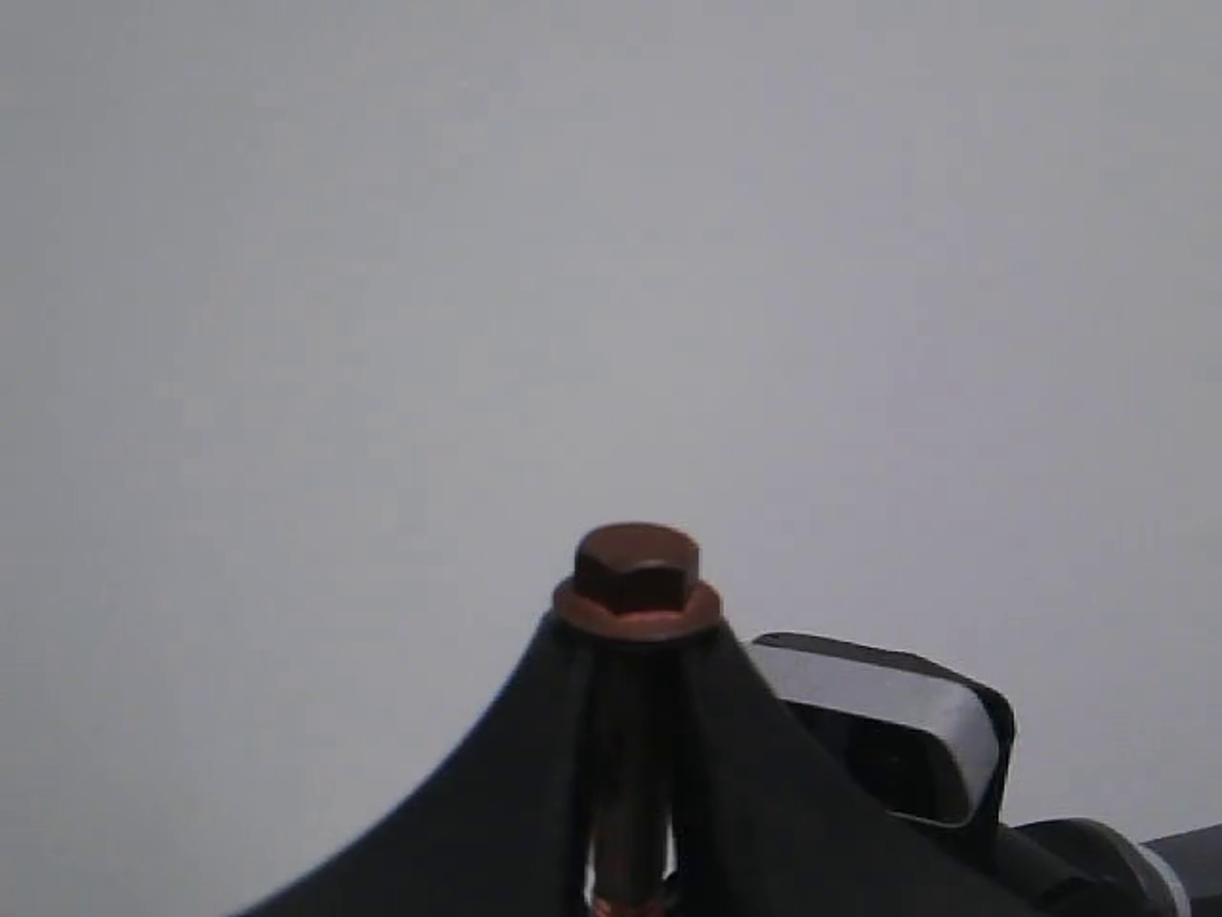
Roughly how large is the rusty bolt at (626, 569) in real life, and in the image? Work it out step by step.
Real size ≈ 1.4 cm
Endpoints: (575, 569), (697, 569)
Size in the image = 697 - 575 = 122 px
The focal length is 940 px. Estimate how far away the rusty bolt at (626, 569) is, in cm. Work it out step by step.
Distance = focal length * real size / size in the image = 940 * 1.4 / 122 = 10.8 cm
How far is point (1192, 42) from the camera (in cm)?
56.5
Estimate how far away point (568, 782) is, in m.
0.082
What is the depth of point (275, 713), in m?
0.714
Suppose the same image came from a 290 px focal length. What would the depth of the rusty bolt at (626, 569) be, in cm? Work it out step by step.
Distance = focal length * real size / size in the image = 290 * 1.4 / 122 = 3.3 cm
